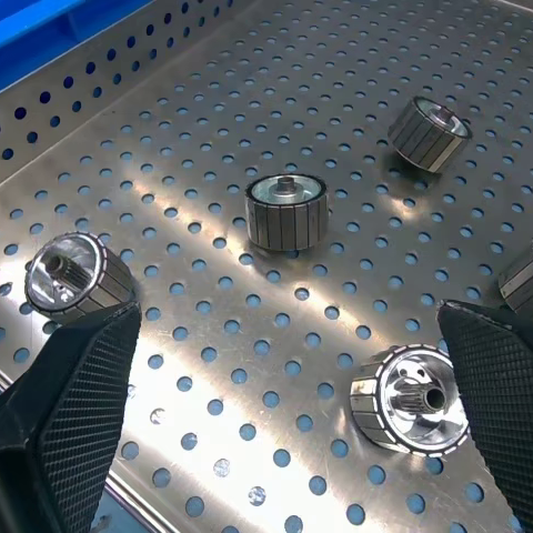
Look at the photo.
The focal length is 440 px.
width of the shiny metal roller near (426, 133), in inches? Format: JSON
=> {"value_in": 1.5}
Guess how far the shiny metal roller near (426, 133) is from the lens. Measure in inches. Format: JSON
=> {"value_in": 9.0}
